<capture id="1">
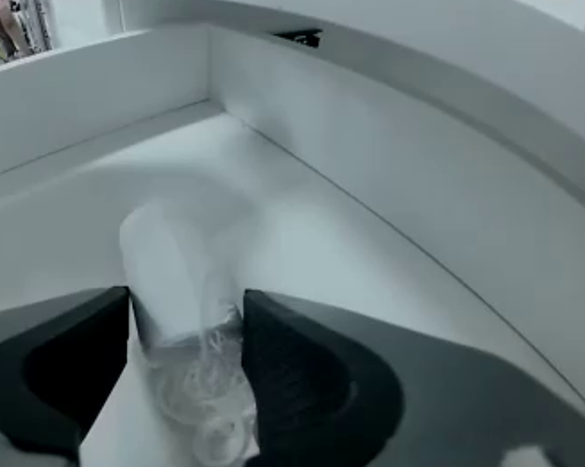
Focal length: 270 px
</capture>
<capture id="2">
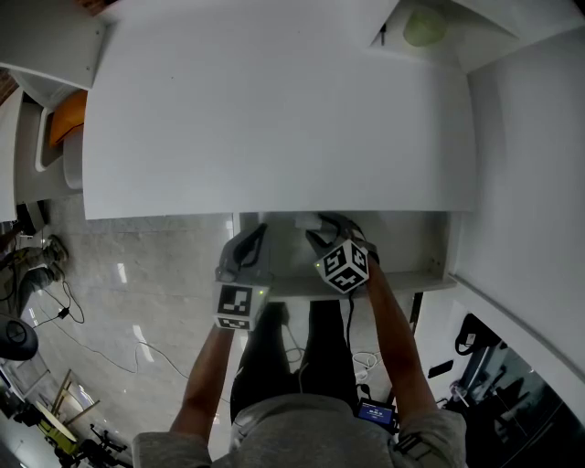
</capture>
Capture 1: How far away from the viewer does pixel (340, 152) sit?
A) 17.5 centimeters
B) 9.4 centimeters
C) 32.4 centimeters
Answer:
A
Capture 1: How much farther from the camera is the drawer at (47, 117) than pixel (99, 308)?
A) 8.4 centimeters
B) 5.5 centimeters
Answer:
B
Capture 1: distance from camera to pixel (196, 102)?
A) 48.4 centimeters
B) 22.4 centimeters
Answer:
B
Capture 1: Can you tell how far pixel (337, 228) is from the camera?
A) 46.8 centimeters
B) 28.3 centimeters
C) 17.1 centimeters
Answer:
C
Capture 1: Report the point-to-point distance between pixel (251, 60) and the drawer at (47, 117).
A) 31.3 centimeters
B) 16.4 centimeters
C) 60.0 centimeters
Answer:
B
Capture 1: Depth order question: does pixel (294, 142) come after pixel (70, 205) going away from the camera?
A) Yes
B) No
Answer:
A
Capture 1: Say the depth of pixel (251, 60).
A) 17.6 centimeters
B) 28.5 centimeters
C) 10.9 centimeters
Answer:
A
